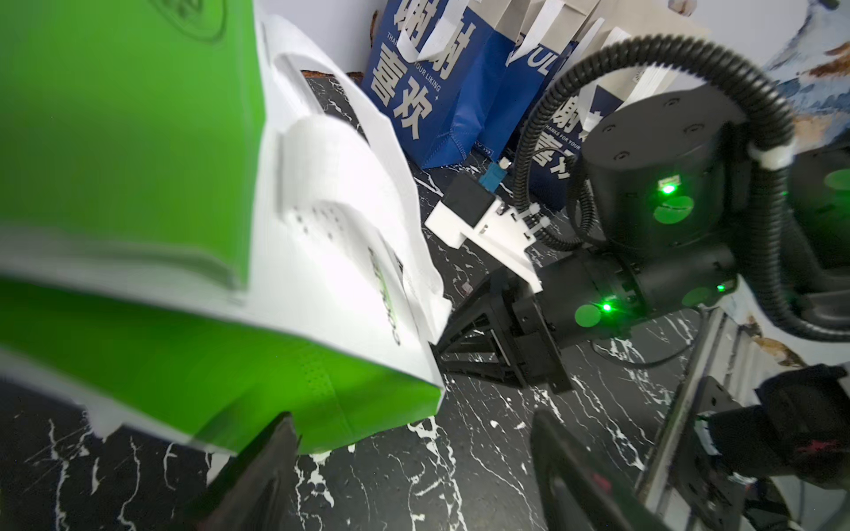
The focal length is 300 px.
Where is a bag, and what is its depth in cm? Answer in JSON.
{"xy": [432, 87], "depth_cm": 40.4}
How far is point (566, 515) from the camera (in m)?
0.079
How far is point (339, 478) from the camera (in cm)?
22.3
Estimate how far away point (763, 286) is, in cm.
14.9
